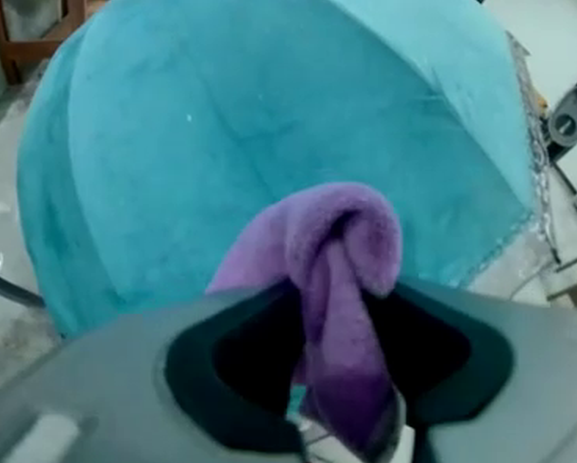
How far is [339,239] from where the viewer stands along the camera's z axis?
95mm

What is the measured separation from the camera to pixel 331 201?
0.09 meters

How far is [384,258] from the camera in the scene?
0.09 metres

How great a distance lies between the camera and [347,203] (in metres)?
0.09

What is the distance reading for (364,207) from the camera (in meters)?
0.09
